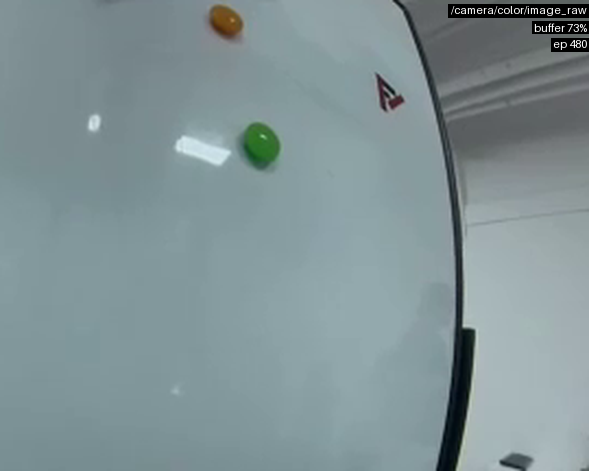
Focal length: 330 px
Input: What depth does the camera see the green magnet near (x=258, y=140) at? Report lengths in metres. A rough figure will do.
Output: 0.25
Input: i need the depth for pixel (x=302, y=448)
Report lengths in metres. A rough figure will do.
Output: 0.22
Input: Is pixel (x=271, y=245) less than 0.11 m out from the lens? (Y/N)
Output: N
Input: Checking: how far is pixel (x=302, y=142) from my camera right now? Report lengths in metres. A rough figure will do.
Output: 0.30
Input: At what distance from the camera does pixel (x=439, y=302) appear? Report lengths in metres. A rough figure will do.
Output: 0.42
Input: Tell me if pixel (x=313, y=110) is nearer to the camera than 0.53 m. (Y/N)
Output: Y
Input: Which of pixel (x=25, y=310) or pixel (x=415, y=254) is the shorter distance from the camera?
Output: pixel (x=25, y=310)
